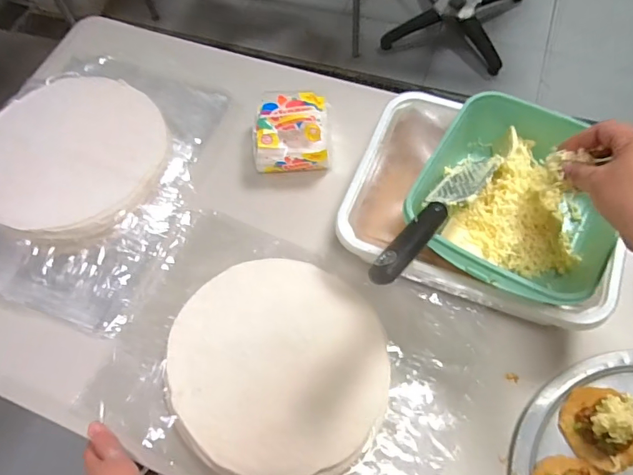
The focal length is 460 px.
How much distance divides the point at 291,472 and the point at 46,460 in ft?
3.576

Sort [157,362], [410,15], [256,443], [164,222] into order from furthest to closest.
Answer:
[410,15] → [164,222] → [157,362] → [256,443]

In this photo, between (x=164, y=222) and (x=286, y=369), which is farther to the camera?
(x=164, y=222)

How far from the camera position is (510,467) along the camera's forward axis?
485 mm

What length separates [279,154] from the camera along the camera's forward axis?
642mm

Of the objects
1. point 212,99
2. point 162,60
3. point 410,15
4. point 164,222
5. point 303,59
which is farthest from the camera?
point 303,59

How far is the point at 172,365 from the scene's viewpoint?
53.5 cm

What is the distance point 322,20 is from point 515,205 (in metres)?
1.876

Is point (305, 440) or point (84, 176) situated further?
point (84, 176)

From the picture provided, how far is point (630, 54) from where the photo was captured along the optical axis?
1941 millimetres

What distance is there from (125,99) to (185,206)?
0.195 m

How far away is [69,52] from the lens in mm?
804

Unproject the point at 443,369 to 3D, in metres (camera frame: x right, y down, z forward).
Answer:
(0.148, 0.154, 0.540)

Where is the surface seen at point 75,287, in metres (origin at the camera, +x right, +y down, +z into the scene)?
(-0.313, 0.065, 0.602)

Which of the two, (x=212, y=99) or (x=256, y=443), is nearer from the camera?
(x=256, y=443)

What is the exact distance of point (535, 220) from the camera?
478mm

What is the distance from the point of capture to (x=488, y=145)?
564mm

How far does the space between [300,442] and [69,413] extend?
26.9 cm

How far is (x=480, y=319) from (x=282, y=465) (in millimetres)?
285

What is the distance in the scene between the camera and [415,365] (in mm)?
539

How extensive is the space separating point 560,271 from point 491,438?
195 millimetres

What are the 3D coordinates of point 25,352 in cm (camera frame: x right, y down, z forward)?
(-35.9, 14.3, 57.4)

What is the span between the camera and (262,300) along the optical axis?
1.887ft
